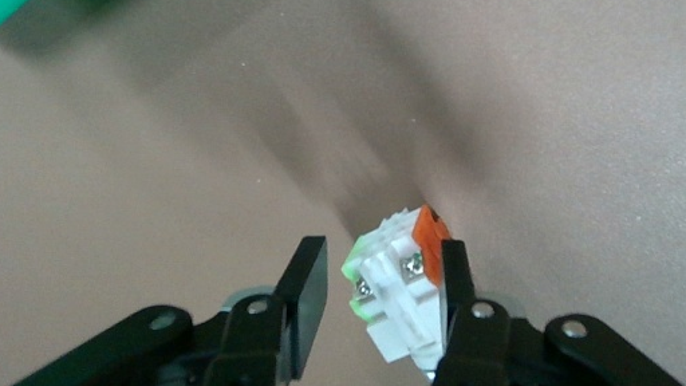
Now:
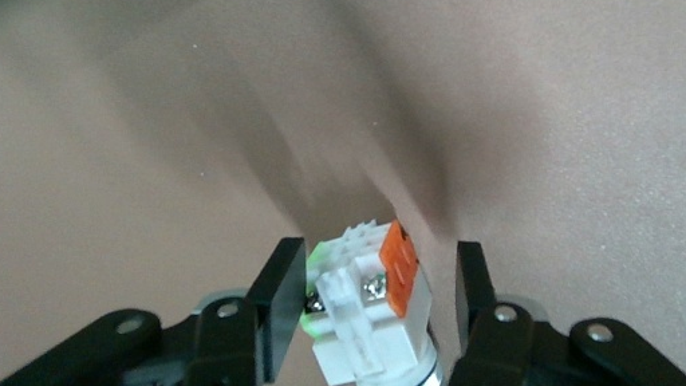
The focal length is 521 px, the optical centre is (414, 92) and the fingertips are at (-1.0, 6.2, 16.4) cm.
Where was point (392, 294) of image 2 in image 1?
[429, 269]
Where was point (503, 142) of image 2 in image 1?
[533, 127]
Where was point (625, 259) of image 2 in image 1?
[660, 227]
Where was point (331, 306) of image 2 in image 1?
[377, 288]
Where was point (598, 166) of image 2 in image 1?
[626, 142]
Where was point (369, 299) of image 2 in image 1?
[409, 277]
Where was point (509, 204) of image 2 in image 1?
[545, 184]
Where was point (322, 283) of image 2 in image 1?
[365, 269]
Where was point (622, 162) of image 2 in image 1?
[649, 136]
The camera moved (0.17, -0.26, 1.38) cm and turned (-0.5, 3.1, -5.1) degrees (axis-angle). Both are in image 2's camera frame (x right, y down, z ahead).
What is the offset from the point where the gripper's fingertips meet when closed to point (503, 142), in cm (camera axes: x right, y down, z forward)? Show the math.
In image 1: (533, 127)
Lens distortion: small
With the camera's turn undone = (533, 127) rotated by (0.5, -3.1, 5.1) degrees = (500, 131)
Shift in y = 131 - 142 = -11 px
Pixels from centre = 131 - 92 = 39 px
Depth = (focal length × move down - pixels from centre × move ahead) / shift = (521 × (-0.26) - 39 × 1.38) / (-11) = (-135.46 - 53.82) / (-11) = -189.28 / (-11) = 17.2 cm
Right of the camera = (x - centre x) × depth / focal length = (503 - 414) × 17.2 / 521 = 2.9 cm
Down from the camera = (y - centre y) × depth / focal length = (142 - 92) × 17.2 / 521 = 1.7 cm
Offset = (right, down, depth) - fingertips = (2.9, 1.7, 17.2) - (-1.0, 6.2, 16.4) = (3.9, -4.5, 0.8) cm
Between the fingers? no
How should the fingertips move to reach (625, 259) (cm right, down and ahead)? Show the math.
In image 1: (660, 227)
Lens distortion: small
With the camera's turn undone = (660, 227) rotated by (0.5, -3.1, 5.1) degrees = (614, 239)
Shift in y = 239 - 259 = -20 px
Pixels from centre = 239 - 92 = 147 px
Depth = (focal length × move down - pixels from centre × move ahead) / shift = (521 × (-0.26) - 147 × 1.38) / (-20) = (-135.46 - 202.86) / (-20) = -338.32 / (-20) = 16.9 cm
Right of the camera = (x - centre x) × depth / focal length = (625 - 414) × 16.9 / 521 = 6.8 cm
Down from the camera = (y - centre y) × depth / focal length = (259 - 92) × 16.9 / 521 = 5.4 cm
Offset = (right, down, depth) - fingertips = (6.8, 5.4, 16.9) - (-1.0, 6.2, 16.4) = (7.8, -0.8, 0.5) cm
Between the fingers? no
